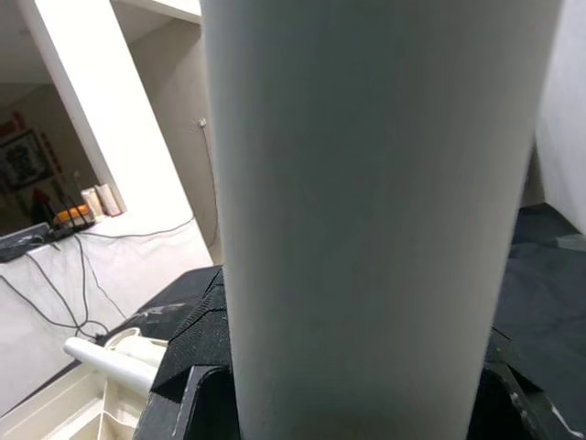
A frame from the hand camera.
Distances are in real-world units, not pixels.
Q1. Give me the direct distance from the point at (458,414) to the point at (241,412).
A1. Roughly 3.6 centimeters.

Q2. Give the depth of the point at (313,297) relative to the camera.
A2. Roughly 5.2 centimeters.

Q3. Has the point at (261,50) got more than 8.6 centimeters of space between it and the camera?
A3. Nope.

Q4. Looking at this photo, what's the depth of the point at (213,367)?
A4. Roughly 6.2 centimeters.

Q5. What's the 3D distance the point at (313,297) to the point at (261,50)?
A5. Roughly 3.3 centimeters.

